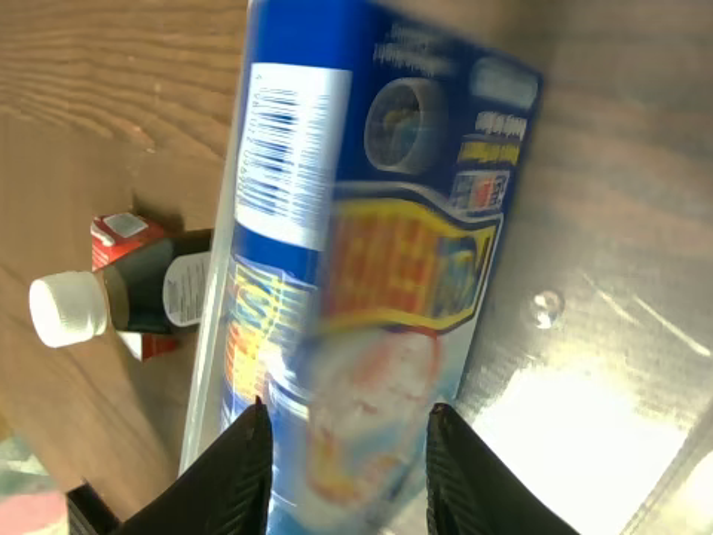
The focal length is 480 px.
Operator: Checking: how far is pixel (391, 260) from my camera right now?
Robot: Around 13 centimeters
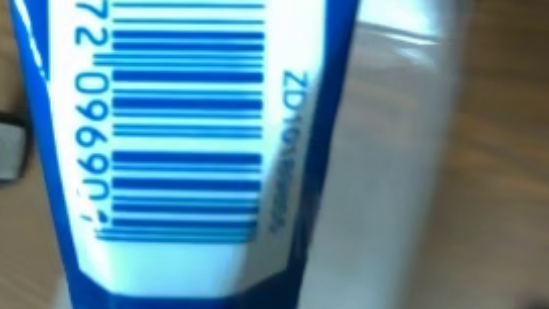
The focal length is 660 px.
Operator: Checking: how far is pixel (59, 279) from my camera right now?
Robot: Around 42 centimeters
